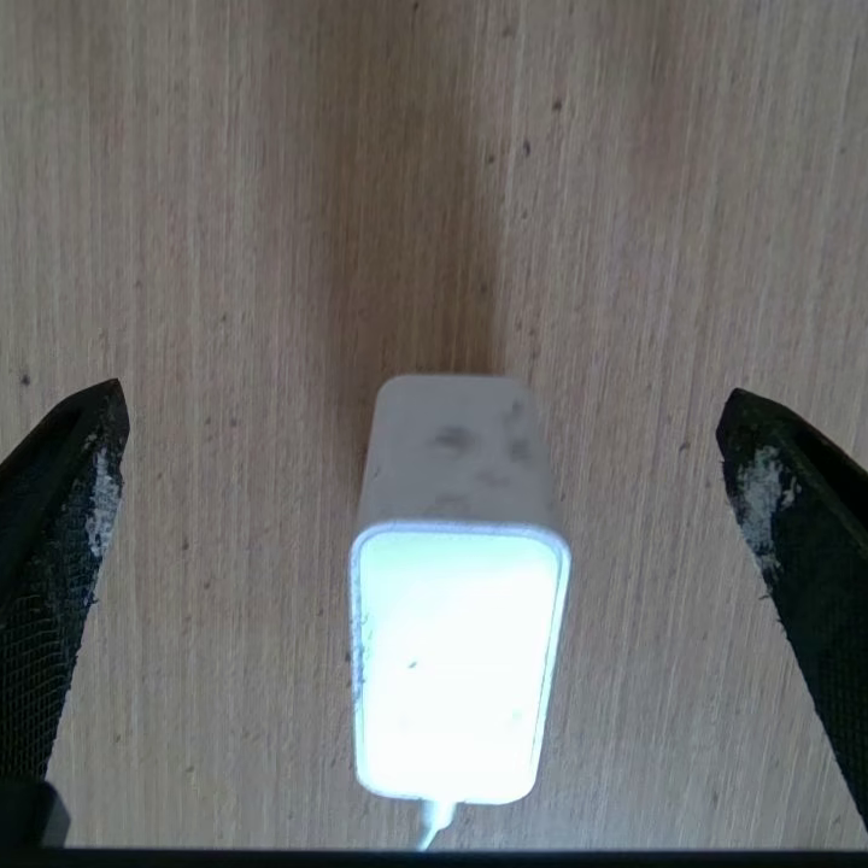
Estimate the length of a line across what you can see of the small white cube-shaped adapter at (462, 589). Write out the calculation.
Real size ~ 2.7 cm
Edge pixels: (351, 585), (566, 593)
Apparent size = sqrt((566 - 351)**2 + (593 - 585)**2) = 215 px
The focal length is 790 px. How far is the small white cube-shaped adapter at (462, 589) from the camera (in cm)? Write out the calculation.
Depth = focal length * real size / apparent size = 790 * 2.7 / 215 = 9.9 cm
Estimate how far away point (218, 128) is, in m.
0.146
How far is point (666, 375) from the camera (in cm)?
15.1
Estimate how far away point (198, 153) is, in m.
0.147
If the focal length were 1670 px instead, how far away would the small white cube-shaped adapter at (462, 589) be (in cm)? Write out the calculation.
Depth = focal length * real size / apparent size = 1670 * 2.7 / 215 = 21.0 cm
